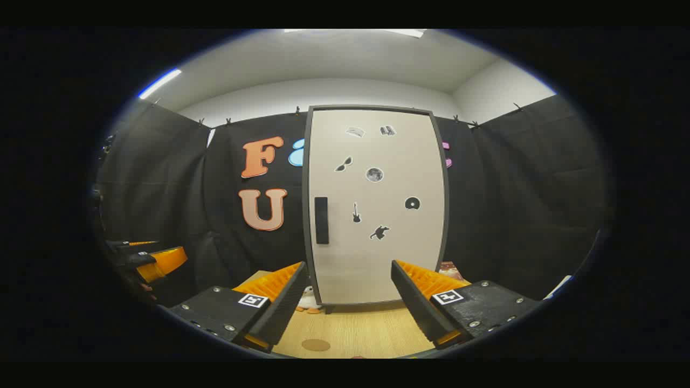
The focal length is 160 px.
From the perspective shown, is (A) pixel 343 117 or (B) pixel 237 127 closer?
(A) pixel 343 117

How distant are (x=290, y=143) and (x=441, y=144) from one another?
86.3cm

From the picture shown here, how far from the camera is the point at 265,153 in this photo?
883mm

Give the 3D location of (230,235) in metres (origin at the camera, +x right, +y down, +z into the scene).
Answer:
(-0.767, 0.216, 0.868)

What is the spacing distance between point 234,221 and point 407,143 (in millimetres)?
1068

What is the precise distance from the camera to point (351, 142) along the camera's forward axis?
0.38 meters

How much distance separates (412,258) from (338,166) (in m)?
0.33

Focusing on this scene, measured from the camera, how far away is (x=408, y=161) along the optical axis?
382 mm

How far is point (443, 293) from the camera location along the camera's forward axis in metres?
0.07

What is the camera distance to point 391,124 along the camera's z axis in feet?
1.23

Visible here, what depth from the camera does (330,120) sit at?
0.38 meters

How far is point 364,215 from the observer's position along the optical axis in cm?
39.6

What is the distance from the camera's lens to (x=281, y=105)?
0.91 m

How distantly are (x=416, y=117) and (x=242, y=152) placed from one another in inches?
39.37

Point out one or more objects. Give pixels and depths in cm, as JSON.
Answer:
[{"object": "tall cabinet", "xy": [377, 205], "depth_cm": 39.3}, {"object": "dark vertical handle", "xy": [321, 220], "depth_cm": 39.1}]

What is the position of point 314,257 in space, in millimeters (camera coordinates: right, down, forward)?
(-82, 150, 404)

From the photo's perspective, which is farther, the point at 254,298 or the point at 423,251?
the point at 423,251

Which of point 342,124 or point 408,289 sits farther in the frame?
point 342,124
